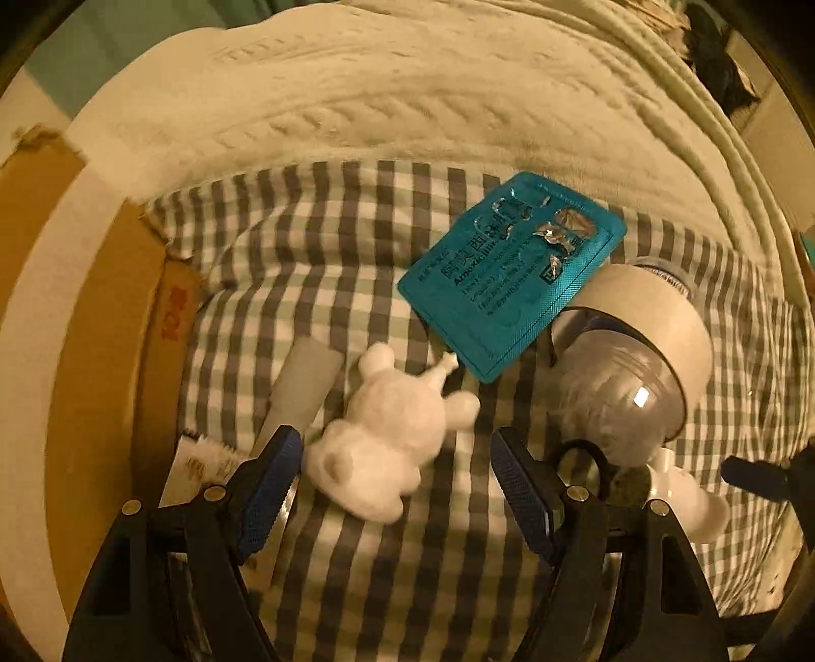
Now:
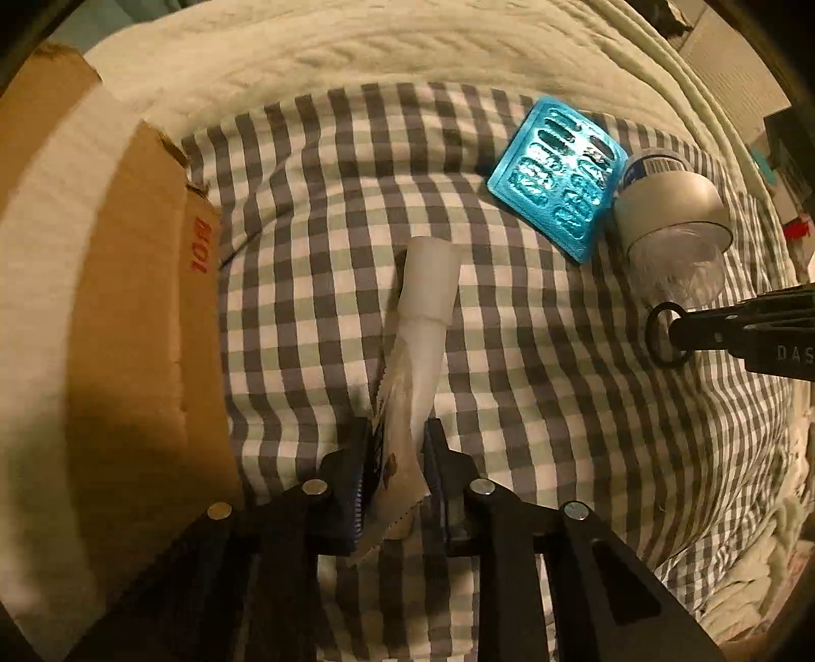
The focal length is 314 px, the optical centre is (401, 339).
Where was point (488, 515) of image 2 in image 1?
on the gripper
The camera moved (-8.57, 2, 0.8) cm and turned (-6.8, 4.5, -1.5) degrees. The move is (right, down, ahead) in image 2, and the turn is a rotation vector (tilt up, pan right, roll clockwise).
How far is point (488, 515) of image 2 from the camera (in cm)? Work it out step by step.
Match in image 1: it moves with the camera, so can't triangulate
Depth ≈ 6.4 cm
